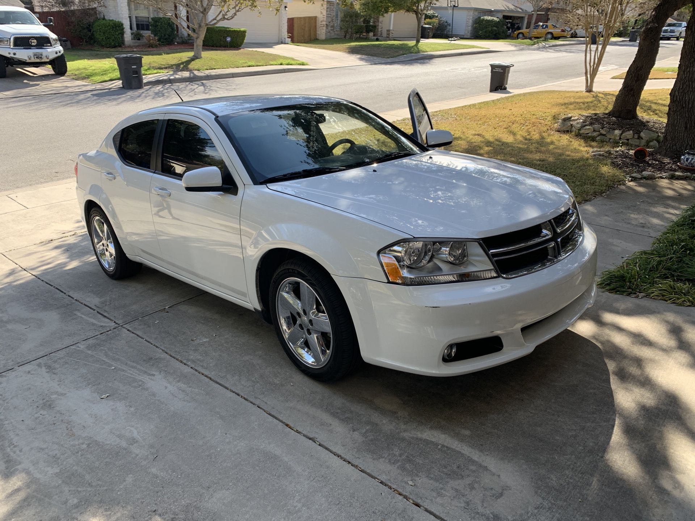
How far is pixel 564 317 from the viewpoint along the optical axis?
3715 millimetres

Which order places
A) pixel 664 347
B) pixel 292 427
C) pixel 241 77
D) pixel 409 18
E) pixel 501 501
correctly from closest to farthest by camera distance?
pixel 501 501 → pixel 292 427 → pixel 664 347 → pixel 241 77 → pixel 409 18

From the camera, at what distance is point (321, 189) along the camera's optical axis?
383 cm

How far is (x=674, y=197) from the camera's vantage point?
25.3 feet

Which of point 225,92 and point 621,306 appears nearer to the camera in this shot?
point 621,306

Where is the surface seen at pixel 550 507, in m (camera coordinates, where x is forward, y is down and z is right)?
(2.84, 1.16, 0.95)

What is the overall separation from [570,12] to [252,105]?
15.6 m

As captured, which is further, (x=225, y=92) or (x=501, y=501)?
(x=225, y=92)

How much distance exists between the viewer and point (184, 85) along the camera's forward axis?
20.3m

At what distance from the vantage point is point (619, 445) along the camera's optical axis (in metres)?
3.24

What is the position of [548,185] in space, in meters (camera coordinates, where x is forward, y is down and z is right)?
(4.15, -0.51, 1.38)

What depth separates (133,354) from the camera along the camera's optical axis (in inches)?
171

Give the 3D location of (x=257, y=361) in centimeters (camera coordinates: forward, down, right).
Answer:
(422, 71, -63)

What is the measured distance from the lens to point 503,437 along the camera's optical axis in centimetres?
334

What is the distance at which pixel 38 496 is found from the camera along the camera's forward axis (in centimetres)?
299

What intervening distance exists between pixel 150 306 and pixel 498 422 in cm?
309

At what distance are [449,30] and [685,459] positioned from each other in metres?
55.6

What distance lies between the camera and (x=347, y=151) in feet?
15.1

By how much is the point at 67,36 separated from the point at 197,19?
942 cm

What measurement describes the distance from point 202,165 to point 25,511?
2.47m

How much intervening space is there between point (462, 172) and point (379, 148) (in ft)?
2.77

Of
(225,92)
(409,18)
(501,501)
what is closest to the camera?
(501,501)

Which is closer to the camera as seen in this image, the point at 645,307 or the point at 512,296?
the point at 512,296
